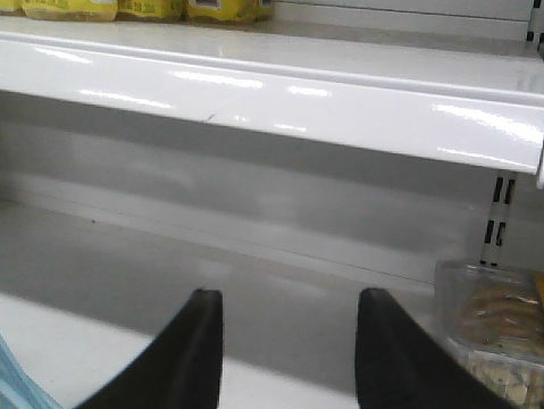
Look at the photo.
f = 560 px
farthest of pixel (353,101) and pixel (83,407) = pixel (353,101)
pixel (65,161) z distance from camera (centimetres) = 82
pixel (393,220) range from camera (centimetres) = 64
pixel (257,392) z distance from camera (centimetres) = 50
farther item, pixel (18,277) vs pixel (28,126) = pixel (28,126)
